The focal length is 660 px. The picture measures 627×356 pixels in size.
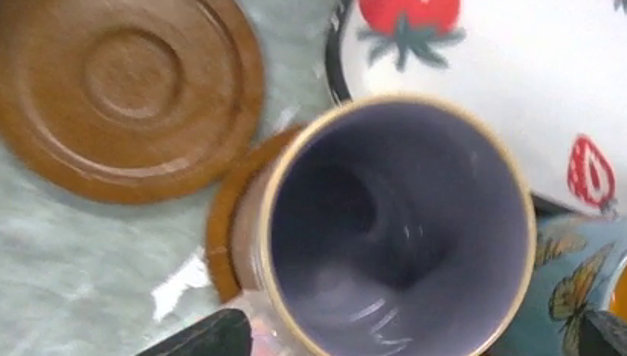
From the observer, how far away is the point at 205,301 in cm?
30.3

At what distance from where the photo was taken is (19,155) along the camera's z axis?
286 millimetres

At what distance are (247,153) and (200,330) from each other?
0.590 ft

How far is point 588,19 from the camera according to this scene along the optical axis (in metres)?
0.352

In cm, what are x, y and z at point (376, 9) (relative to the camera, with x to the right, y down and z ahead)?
(3.1, -8.0, 32.7)

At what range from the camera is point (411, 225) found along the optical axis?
288 mm

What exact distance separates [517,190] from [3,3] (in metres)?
0.215

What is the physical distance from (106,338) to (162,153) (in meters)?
0.081

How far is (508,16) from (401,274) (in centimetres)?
15.0

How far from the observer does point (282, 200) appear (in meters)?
0.294

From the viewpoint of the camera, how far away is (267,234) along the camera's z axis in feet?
0.616

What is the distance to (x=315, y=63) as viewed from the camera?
32.4cm

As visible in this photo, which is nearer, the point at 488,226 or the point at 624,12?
the point at 488,226

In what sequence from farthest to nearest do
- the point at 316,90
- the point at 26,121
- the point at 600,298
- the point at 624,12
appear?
the point at 624,12
the point at 316,90
the point at 26,121
the point at 600,298

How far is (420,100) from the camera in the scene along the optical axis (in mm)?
199

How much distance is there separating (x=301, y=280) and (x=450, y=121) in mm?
122

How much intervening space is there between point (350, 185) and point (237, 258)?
0.059m

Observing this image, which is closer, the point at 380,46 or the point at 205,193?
the point at 205,193

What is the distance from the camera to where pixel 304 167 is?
11.53 inches

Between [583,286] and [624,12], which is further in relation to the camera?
[624,12]

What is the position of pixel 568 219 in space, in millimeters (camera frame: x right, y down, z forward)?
(111, 17, 275)

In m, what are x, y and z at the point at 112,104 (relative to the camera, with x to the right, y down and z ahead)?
(-0.081, -0.029, 0.298)

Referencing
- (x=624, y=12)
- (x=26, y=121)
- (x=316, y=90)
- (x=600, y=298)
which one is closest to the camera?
(x=600, y=298)
